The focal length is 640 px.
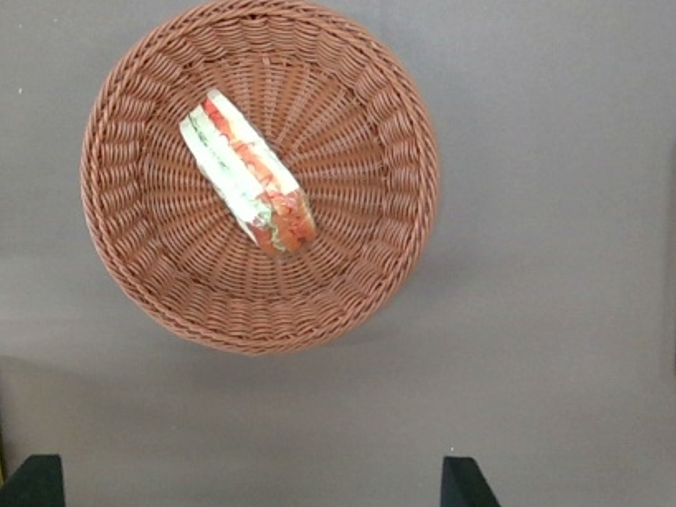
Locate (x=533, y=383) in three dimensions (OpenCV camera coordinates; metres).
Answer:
(0.187, 0.126, 0.624)

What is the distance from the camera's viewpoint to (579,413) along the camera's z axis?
632mm

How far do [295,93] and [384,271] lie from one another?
0.567 feet

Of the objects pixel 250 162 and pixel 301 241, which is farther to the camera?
pixel 301 241

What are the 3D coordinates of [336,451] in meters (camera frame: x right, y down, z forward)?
(-0.002, 0.196, 0.631)

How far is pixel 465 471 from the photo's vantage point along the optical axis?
0.447 feet

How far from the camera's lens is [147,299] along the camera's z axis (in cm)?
53.5

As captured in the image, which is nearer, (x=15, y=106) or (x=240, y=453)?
(x=15, y=106)

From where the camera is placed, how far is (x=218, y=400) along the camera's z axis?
24.26 inches

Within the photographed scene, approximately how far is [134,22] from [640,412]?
594 millimetres

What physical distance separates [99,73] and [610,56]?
0.446m

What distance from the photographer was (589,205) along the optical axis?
1.945 feet

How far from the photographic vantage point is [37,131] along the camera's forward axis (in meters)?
0.562

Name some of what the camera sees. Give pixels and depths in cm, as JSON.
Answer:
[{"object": "basket", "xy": [144, 270], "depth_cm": 54.7}, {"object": "sandwich", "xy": [247, 170], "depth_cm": 46.6}]

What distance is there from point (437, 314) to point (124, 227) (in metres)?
0.295

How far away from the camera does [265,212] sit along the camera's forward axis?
452 mm

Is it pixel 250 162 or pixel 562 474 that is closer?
pixel 250 162

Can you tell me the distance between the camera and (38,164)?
56.7cm
